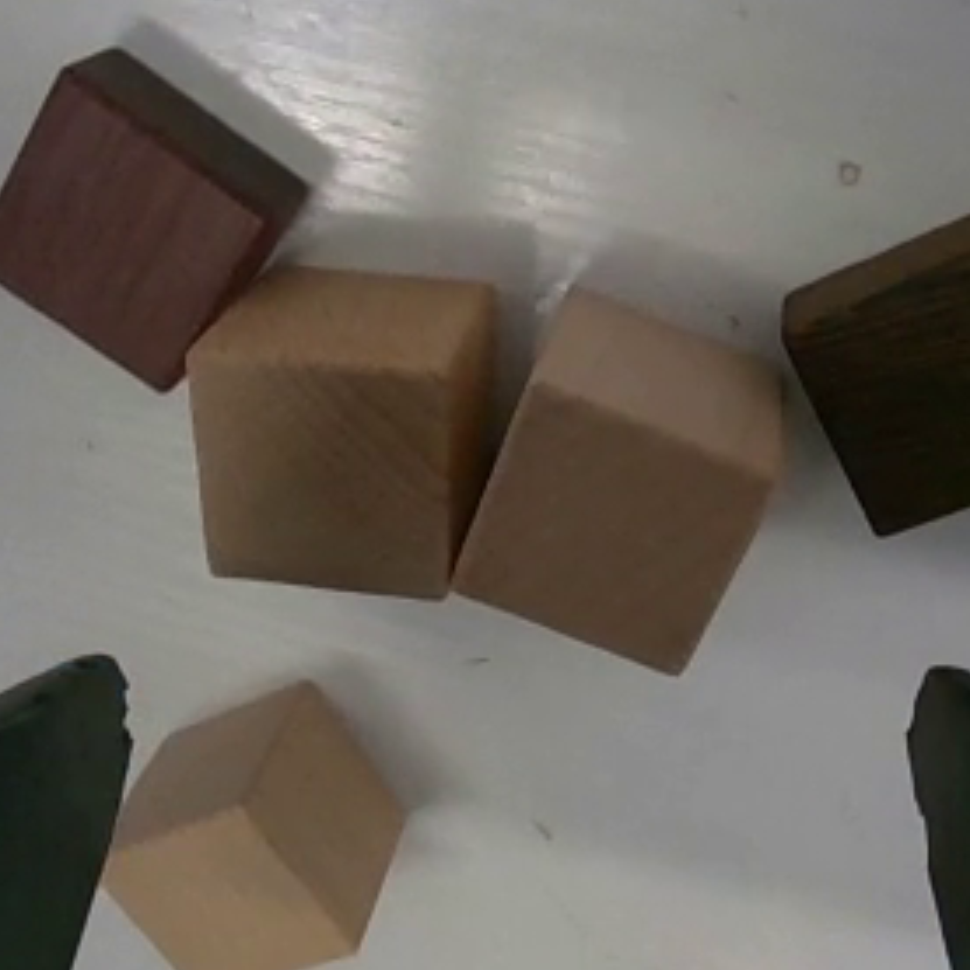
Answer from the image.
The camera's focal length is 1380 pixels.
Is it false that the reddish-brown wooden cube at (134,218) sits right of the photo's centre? Yes.
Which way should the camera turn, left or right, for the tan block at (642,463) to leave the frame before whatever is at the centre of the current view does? Left.
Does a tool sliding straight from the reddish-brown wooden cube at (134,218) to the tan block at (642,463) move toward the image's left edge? No.
